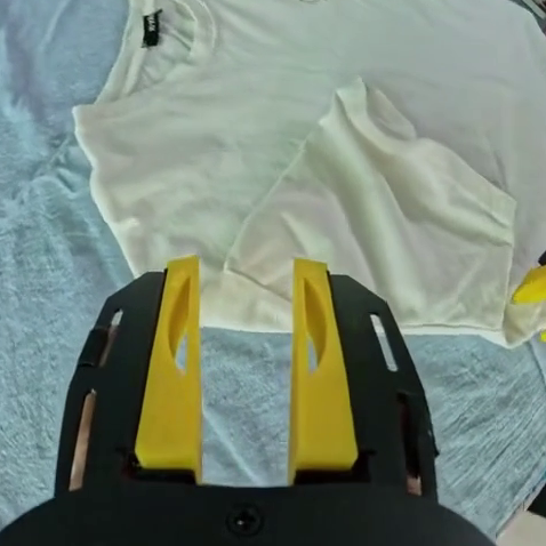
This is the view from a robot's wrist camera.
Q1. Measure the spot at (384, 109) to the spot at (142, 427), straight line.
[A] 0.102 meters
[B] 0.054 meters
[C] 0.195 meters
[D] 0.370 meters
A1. D

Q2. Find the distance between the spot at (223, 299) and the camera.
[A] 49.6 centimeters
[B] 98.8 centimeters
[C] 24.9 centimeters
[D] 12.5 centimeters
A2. C

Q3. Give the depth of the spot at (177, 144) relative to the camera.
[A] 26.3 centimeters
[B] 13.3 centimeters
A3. A

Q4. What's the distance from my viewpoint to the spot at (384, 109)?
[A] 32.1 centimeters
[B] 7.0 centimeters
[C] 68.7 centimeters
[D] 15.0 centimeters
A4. A

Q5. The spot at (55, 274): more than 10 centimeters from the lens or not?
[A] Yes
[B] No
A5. A

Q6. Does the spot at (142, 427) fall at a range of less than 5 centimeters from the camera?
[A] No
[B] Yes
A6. A

